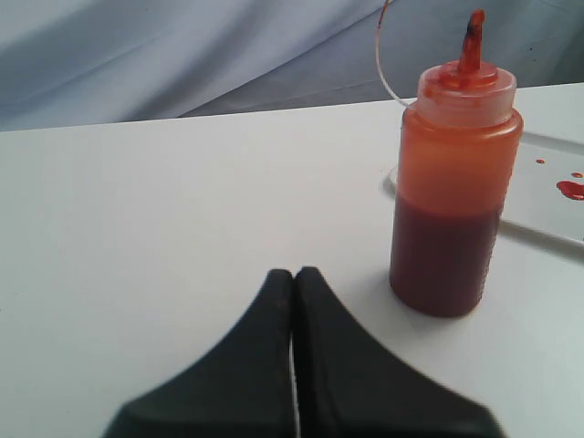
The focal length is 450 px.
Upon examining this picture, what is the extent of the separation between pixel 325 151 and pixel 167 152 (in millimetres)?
213

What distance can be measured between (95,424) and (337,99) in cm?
111.0

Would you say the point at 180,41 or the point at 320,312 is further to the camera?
the point at 180,41

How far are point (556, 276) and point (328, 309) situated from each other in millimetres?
347

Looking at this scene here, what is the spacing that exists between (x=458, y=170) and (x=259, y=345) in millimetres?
226

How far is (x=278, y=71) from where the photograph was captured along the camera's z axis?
119.6cm

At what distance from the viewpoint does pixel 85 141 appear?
0.66m

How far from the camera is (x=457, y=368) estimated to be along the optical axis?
0.31m

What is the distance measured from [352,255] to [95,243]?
0.26 m

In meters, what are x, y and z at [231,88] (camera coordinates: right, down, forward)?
(-0.156, -0.288, 1.181)

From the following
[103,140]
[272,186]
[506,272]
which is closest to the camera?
[506,272]

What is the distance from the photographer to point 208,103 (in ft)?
3.88

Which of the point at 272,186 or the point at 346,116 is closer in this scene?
the point at 272,186

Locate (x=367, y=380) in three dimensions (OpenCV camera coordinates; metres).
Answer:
(0.012, 0.028, 0.071)

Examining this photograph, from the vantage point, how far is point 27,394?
0.31m

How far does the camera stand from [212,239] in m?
0.44

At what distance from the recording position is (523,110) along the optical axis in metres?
0.65

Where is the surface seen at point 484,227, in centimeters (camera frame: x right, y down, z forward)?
(12.8, 1.9, 30.0)

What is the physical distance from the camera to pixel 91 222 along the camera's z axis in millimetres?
483

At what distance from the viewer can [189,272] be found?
40.5 cm

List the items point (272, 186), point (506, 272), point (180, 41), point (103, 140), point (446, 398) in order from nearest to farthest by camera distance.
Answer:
point (446, 398) < point (506, 272) < point (272, 186) < point (103, 140) < point (180, 41)

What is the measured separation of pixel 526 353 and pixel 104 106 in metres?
1.05
